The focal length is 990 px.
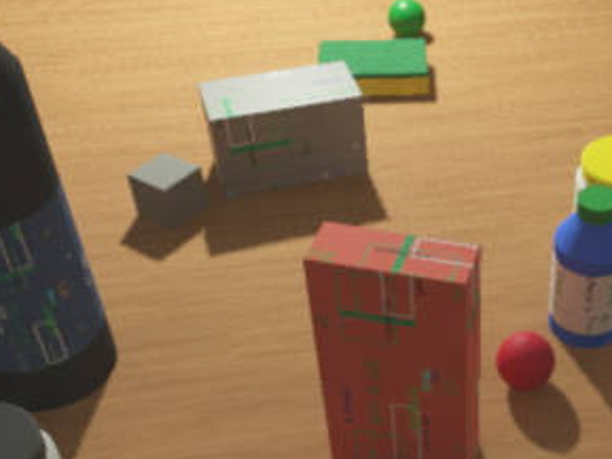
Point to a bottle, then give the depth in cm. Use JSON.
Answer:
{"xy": [589, 271], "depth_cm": 67.5}

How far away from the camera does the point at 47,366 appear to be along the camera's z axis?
71.5 cm

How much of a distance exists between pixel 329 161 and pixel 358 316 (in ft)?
1.17

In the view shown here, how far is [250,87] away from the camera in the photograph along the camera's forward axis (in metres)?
0.90

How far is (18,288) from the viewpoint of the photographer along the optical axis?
67.3cm

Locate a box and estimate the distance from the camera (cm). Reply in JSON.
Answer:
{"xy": [397, 350], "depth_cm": 58.0}

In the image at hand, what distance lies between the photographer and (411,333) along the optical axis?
22.34 inches

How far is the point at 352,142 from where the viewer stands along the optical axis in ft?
2.98

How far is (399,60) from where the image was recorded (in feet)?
3.39

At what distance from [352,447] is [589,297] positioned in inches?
7.83

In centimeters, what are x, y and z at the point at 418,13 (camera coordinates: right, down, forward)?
(12.3, -23.6, 109.9)

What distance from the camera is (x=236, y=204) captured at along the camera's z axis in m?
0.91

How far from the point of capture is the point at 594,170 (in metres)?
0.73

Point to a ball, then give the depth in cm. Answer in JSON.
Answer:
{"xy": [526, 360], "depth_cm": 66.9}

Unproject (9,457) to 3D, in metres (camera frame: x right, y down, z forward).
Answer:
(-0.144, 0.116, 0.543)
